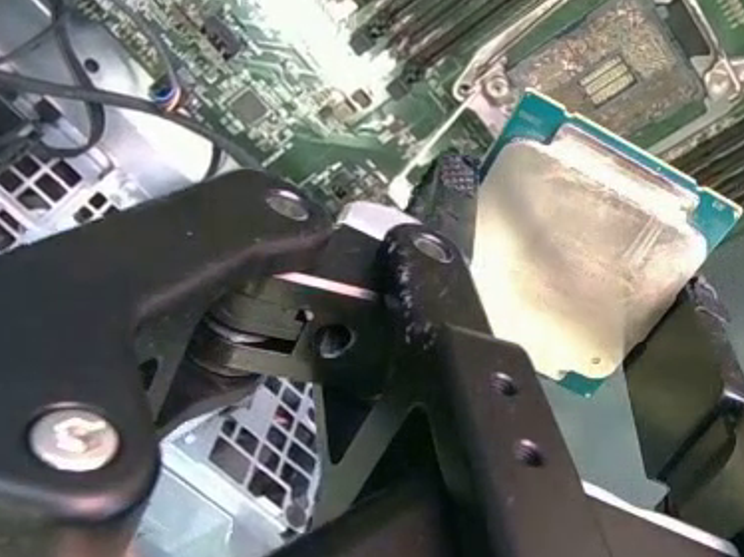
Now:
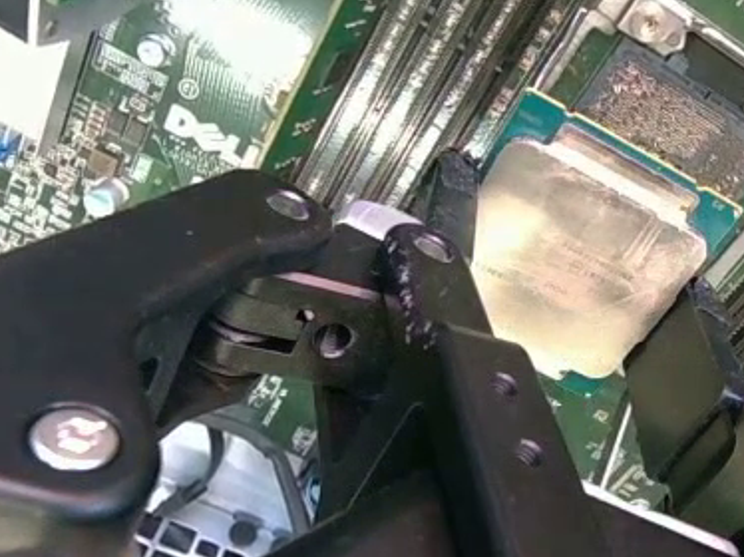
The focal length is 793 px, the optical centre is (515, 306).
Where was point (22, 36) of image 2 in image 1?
out of view
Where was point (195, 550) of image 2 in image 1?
hidden
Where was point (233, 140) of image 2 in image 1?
out of view
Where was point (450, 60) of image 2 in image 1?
out of view
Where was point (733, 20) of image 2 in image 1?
out of view
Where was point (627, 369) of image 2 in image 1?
on the gripper
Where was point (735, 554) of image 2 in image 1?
on the gripper
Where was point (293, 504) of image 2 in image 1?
hidden
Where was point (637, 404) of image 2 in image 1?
on the gripper
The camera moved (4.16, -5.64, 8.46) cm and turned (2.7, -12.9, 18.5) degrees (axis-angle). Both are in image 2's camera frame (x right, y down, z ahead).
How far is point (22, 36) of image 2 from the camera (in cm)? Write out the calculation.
Same point in image 1: out of view, so can't triangulate
Depth ≈ 12.7 cm
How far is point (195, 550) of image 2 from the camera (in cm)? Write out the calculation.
Same point in image 1: hidden, so can't triangulate
Depth ≈ 29.2 cm
